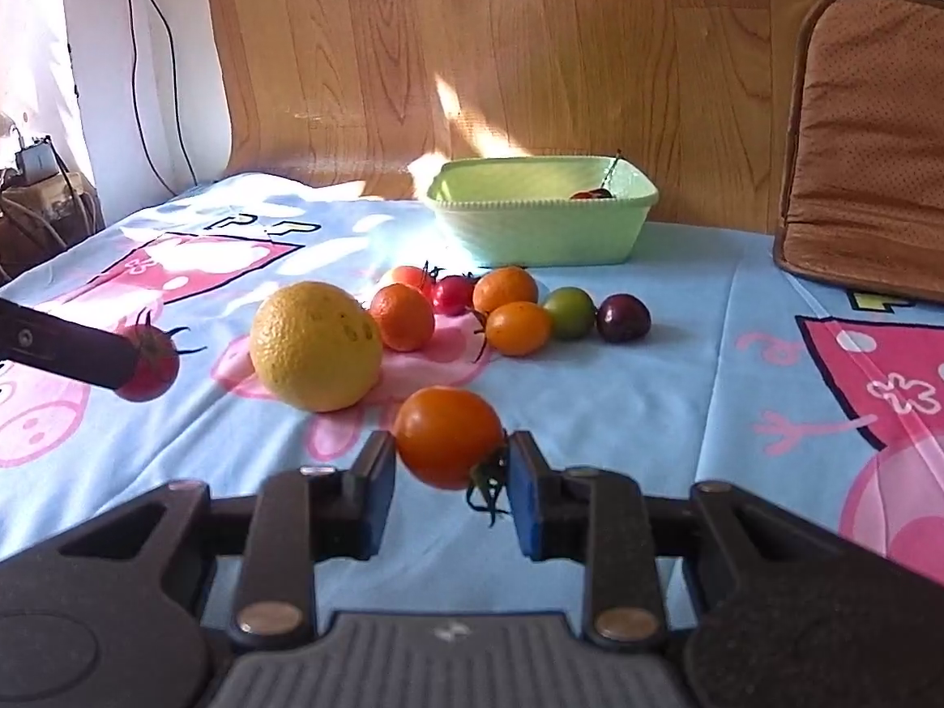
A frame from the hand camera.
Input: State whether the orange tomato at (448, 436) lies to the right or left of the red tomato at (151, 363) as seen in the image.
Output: right
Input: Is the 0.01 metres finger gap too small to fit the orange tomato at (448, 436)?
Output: yep
